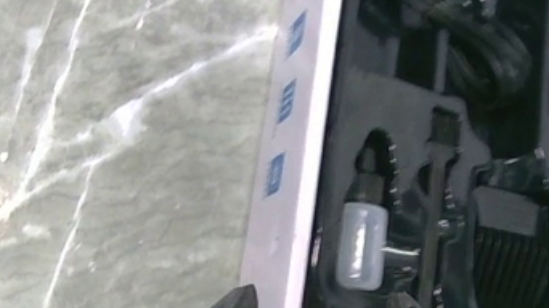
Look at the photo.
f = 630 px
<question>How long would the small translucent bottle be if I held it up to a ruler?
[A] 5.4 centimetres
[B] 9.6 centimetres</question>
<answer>A</answer>
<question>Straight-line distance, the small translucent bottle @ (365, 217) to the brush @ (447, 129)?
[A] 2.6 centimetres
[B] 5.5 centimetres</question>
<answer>B</answer>
